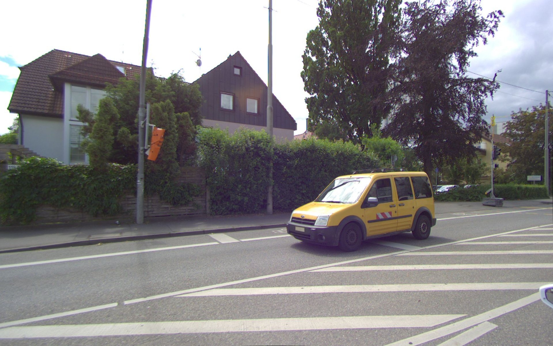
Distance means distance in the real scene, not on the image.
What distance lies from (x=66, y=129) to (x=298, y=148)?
1433 centimetres

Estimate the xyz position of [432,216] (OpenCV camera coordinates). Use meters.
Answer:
(4.35, 1.12, 8.02)

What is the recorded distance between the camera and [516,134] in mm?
37029

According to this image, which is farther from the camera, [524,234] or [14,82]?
[14,82]

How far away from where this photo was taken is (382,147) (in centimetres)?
1795

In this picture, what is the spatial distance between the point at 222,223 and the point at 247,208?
2676 millimetres

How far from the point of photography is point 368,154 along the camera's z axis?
15.7 meters

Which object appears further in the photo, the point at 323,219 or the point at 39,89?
the point at 39,89

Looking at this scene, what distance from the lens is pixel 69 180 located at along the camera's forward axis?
363 inches

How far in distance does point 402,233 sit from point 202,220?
6.54 metres

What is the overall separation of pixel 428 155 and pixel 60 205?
26.3 metres

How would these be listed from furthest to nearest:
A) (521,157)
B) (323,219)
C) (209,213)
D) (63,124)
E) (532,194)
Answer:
(521,157)
(532,194)
(63,124)
(209,213)
(323,219)

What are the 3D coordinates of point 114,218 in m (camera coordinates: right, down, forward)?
(-5.73, 1.46, 9.87)

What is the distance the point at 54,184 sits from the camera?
9.09 metres

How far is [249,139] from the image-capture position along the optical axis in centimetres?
1171

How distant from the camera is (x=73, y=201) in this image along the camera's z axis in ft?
30.3

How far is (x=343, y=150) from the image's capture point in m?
14.5

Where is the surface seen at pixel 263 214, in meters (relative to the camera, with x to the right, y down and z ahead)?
(-0.63, 1.57, 11.70)

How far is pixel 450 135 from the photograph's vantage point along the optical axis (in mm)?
23883

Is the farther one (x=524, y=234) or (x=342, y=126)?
(x=342, y=126)

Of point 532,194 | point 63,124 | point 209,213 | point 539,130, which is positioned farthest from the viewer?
point 539,130

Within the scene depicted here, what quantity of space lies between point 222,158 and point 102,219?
4653 mm

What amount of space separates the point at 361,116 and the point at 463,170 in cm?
2087
